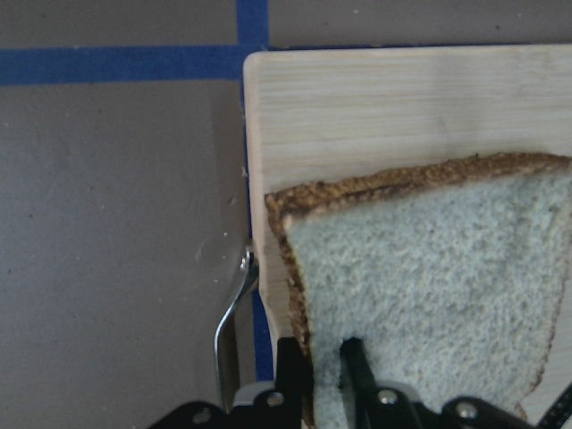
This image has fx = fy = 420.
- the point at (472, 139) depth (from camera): 15 cm
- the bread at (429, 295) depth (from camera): 14 cm
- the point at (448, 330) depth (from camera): 15 cm
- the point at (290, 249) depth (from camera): 12 cm
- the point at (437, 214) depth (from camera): 13 cm
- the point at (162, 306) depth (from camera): 16 cm
